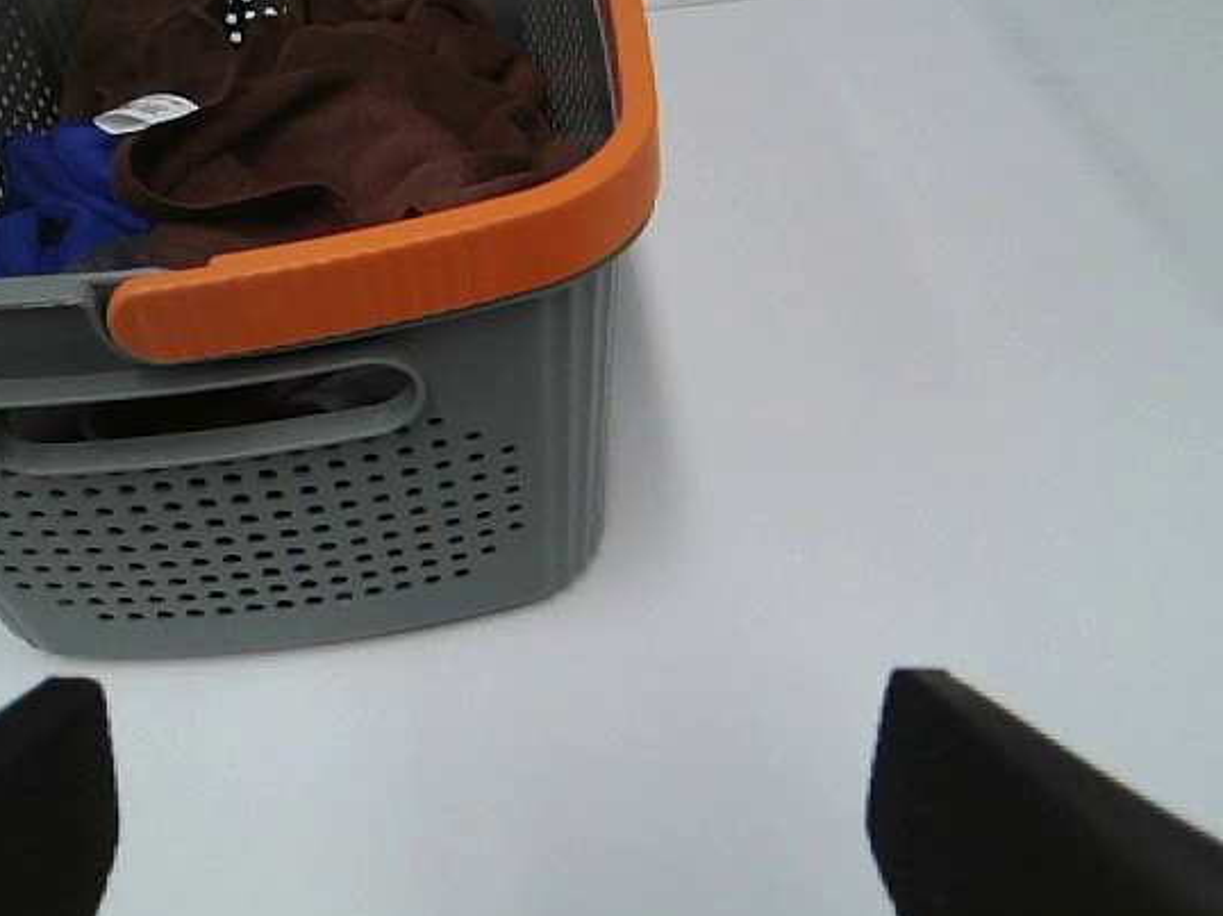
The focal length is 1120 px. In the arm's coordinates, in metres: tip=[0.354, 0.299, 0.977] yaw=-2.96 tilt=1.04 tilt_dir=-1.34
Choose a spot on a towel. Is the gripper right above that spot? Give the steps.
Towel: pixel (335, 112)
Where the gripper would land: below the picture
Offset right in the picture ≈ -0.074 m
Offset up in the picture ≈ 0.355 m
Picture right, in the arm's axes = (cos(yaw), sin(yaw)) = (cos(-2.96), sin(-2.96)) = (-0.984, -0.181)
Picture up, in the arm's axes = (-sin(yaw), cos(yaw)) = (0.181, -0.984)
Move = offset right × picture right + offset up × picture up = -0.074 × (-0.984, -0.181) + 0.355 × (0.181, -0.984) = (0.137, -0.336) m
New position = tip + move = (0.354, 0.299) + (0.137, -0.336) = (0.491, -0.037) m
Length of the move = √(0.137² + (-0.336)²) = 0.363 m
Lined up (within 0.02 m)? 0.363 ≥ 0.02, so no
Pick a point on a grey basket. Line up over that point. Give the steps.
Grey basket: pixel (289, 535)
Where the gripper would land: below the picture
Offset right in the picture ≈ -0.076 m
Offset up in the picture ≈ 0.153 m
Picture right, in the arm's axes = (cos(yaw), sin(yaw)) = (cos(-2.96), sin(-2.96)) = (-0.984, -0.181)
Picture up, in the arm's axes = (-sin(yaw), cos(yaw)) = (0.181, -0.984)
Move = offset right × picture right + offset up × picture up = -0.076 × (-0.984, -0.181) + 0.153 × (0.181, -0.984) = (0.102, -0.137) m
New position = tip + move = (0.354, 0.299) + (0.102, -0.137) = (0.456, 0.162) m
Length of the move = √(0.102² + (-0.137)²) = 0.171 m
Lined up before moving (within 0.02 m)? 0.171 ≥ 0.02, so no
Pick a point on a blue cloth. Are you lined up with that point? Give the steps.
Blue cloth: pixel (35, 198)
Where the gripper would land: below the picture
Offset right in the picture ≈ -0.202 m
Offset up in the picture ≈ 0.332 m
Picture right, in the arm's axes = (cos(yaw), sin(yaw)) = (cos(-2.96), sin(-2.96)) = (-0.984, -0.181)
Picture up, in the arm's axes = (-sin(yaw), cos(yaw)) = (0.181, -0.984)
Move = offset right × picture right + offset up × picture up = -0.202 × (-0.984, -0.181) + 0.332 × (0.181, -0.984) = (0.259, -0.290) m
New position = tip + move = (0.354, 0.299) + (0.259, -0.290) = (0.613, 0.009) m
Length of the move = √(0.259² + (-0.290)²) = 0.389 m
Lined up (within 0.02 m)? 0.389 ≥ 0.02, so no
